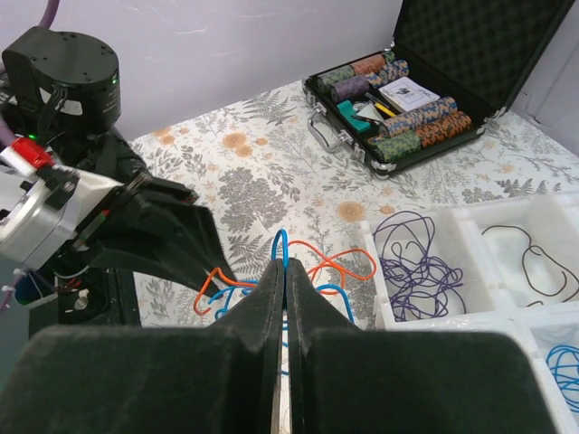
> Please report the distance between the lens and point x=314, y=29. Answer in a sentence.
Relative to the camera, point x=314, y=29 sits at a depth of 77.1 cm.
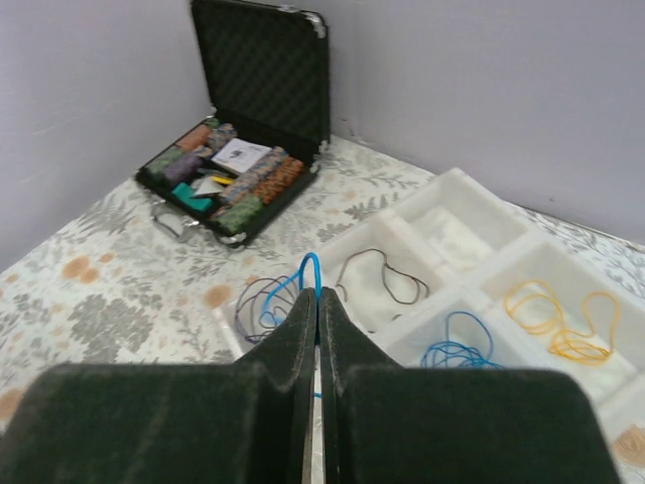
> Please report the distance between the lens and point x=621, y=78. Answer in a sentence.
Relative to the camera, point x=621, y=78 sits at a depth of 40.0 cm.
